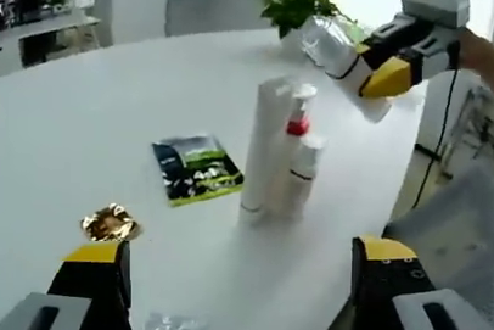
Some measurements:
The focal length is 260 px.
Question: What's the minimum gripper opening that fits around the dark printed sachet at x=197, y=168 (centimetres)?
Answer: 11.2 cm

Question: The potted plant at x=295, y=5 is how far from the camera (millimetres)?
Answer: 978 mm

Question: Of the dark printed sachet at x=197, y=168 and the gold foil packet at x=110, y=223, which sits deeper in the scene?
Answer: The dark printed sachet

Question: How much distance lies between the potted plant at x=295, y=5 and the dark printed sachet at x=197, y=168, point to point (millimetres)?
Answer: 890 mm

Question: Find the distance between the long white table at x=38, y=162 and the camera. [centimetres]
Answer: 35.1 cm

